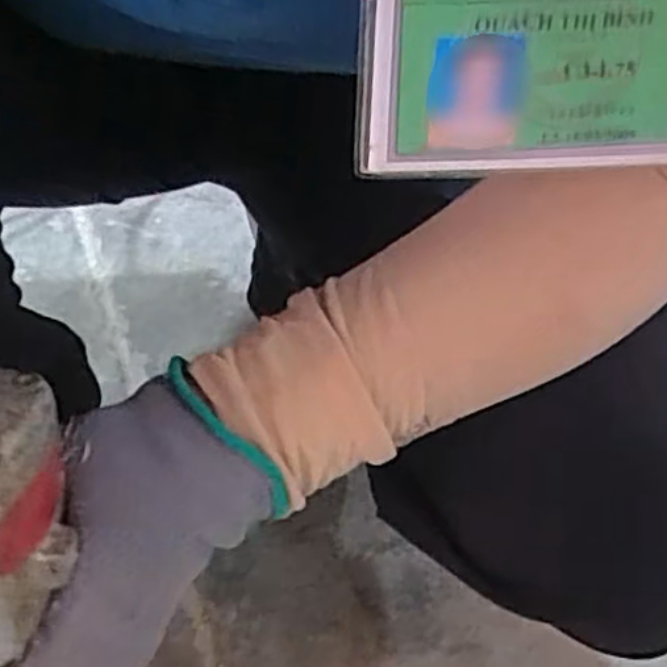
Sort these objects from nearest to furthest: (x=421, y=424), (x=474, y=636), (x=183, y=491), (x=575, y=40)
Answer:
(x=575, y=40) < (x=183, y=491) < (x=421, y=424) < (x=474, y=636)

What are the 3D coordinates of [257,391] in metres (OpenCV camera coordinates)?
(-0.024, 0.018, 0.265)

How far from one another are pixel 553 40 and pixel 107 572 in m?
0.185

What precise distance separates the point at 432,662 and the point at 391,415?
0.840 ft

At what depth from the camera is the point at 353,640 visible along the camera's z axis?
486 millimetres

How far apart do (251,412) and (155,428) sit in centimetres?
2.9

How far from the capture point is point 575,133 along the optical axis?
22.2 centimetres

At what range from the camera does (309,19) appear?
0.248 m

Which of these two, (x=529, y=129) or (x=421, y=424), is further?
(x=421, y=424)

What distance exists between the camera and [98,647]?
0.775ft

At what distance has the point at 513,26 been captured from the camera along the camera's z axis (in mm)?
203

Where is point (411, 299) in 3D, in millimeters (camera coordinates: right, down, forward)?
(25, -11, 269)

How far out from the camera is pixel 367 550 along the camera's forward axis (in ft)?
1.738

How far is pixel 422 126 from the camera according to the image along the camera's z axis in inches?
8.50

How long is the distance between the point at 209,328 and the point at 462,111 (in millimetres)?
504

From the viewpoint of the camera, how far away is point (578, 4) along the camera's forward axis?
0.661 feet

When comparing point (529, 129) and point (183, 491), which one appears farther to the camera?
point (183, 491)

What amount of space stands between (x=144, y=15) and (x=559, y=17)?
0.120 meters

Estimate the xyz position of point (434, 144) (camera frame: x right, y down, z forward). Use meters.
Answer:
(0.027, -0.050, 0.219)

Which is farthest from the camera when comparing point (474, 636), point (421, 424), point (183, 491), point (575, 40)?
point (474, 636)

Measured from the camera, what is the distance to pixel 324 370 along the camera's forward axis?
10.36 inches

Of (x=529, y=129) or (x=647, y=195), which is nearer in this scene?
(x=529, y=129)
